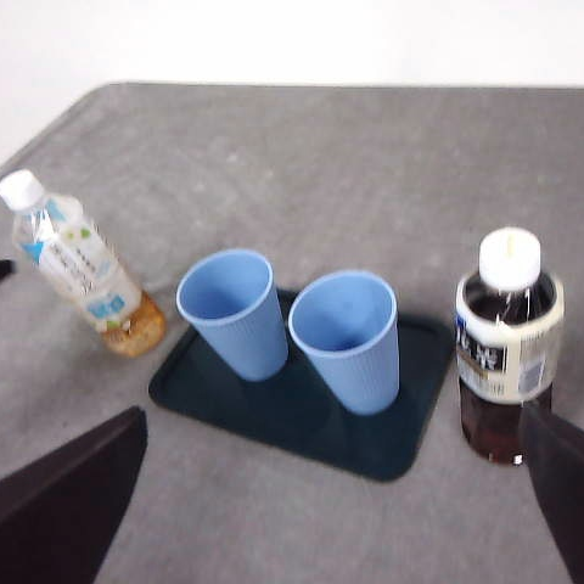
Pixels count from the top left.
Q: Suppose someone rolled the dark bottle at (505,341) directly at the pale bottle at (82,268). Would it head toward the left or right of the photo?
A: left
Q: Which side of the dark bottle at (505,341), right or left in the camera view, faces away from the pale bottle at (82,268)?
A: right
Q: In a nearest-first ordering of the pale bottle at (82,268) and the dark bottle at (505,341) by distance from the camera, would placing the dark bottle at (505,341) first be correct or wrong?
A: correct
